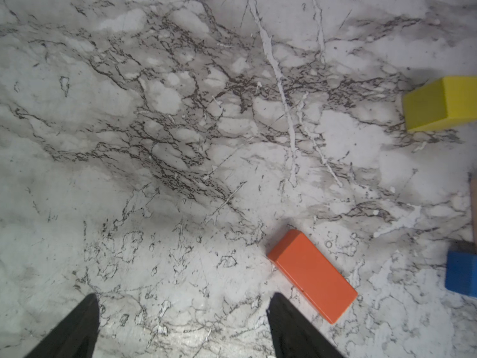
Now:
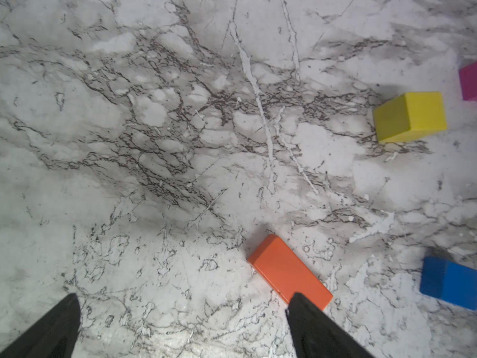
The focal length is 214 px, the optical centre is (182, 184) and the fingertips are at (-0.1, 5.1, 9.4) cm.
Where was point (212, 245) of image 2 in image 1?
[231, 241]
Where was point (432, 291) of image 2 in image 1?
[458, 286]
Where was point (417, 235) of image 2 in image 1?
[443, 229]
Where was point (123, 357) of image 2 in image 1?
[139, 356]
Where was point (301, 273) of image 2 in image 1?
[323, 269]
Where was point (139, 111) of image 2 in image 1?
[151, 97]
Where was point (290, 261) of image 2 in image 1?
[313, 257]
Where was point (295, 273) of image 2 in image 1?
[317, 269]
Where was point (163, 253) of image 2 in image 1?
[179, 249]
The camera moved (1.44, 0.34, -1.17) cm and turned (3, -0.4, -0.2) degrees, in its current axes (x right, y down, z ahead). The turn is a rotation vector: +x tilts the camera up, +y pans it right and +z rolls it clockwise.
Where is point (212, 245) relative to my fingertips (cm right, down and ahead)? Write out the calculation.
In image 1: (231, 241)
Lens distortion: small
With the camera's turn undone = (231, 241) rotated by (-3, 0.4, 0.2) degrees = (233, 253)
Parallax in x = 233 - 212 = 21 px
Pixels from centre = 233 - 182 = 51 px
Depth = (focal length * move right - pixels from centre * move ahead) / parallax = (214 * 1.44 - 51 * (-1.17)) / 21 = (308.16 - (-59.67)) / 21 = 367.83 / 21 = 17.5 cm
Right of the camera: about 2.5 cm
Down from the camera: about 4.6 cm
Offset = (right, down, depth) - fingertips = (2.5, 4.6, 17.5) - (-0.1, 5.1, 9.4) = (2.6, -0.5, 8.1) cm
Is that point where the fingertips would close? no
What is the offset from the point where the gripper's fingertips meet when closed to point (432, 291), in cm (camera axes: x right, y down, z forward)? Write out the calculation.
In image 1: (458, 286)
Lens distortion: small
With the camera's turn undone = (458, 286) rotated by (-3, 0.4, 0.2) degrees = (469, 302)
Parallax in x = 469 - 432 = 37 px
Pixels from centre = 469 - 182 = 287 px
Depth = (focal length * move right - pixels from centre * move ahead) / parallax = (214 * 1.44 - 287 * (-1.17)) / 37 = (308.16 - (-335.79)) / 37 = 643.95 / 37 = 17.4 cm
Right of the camera: about 20.4 cm
Down from the camera: about 8.1 cm
Offset = (right, down, depth) - fingertips = (20.4, 8.1, 17.4) - (-0.1, 5.1, 9.4) = (20.5, 3.0, 8.0) cm
Is that point where the fingertips would close? no
